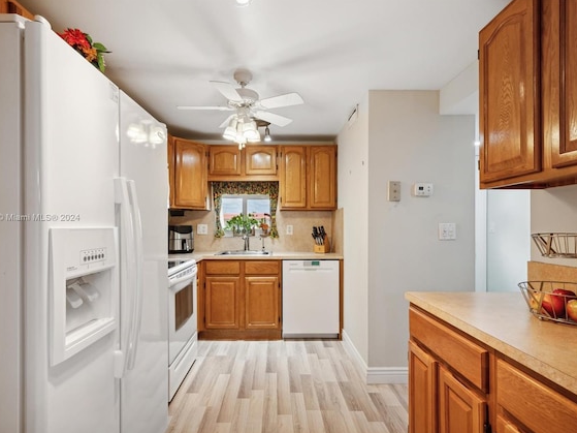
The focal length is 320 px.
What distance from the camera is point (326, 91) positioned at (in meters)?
2.64

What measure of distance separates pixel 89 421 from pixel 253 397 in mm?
1480

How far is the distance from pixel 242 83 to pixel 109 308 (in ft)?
5.84

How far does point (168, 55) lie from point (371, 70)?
1.37 metres

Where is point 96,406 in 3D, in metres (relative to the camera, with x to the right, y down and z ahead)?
(-0.67, 0.66, 1.10)

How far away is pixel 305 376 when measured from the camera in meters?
2.66

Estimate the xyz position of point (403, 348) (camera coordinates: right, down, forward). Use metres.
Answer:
(0.92, 1.06, 2.62)

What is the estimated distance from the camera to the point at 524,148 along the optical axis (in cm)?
127

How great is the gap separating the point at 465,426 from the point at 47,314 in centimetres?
139

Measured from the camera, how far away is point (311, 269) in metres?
3.55

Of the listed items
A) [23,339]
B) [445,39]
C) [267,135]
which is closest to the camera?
[23,339]

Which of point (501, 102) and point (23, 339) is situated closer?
point (23, 339)

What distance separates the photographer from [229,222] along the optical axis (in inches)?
163

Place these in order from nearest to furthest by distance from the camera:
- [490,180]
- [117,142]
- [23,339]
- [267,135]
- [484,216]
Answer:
[23,339] → [117,142] → [490,180] → [267,135] → [484,216]

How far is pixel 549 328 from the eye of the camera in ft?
3.52

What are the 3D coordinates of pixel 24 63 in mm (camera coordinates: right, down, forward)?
(-739, -427, 877)

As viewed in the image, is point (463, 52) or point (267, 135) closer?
point (463, 52)

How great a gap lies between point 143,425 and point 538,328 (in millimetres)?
1680

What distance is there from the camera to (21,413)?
2.85 feet

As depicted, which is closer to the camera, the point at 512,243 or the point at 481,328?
the point at 481,328

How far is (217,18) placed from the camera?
1.69 m

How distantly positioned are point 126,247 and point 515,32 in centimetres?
174

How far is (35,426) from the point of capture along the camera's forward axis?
865 mm
